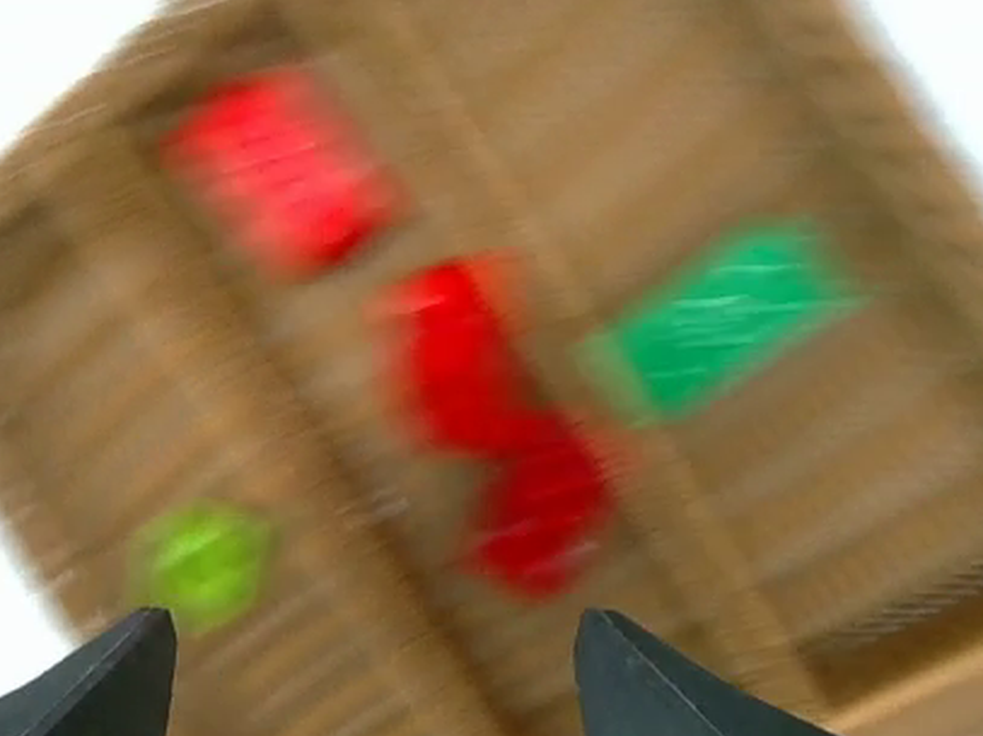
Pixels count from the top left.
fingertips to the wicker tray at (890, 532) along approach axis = 9.9 centimeters
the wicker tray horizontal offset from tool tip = Right by 15.9 centimeters
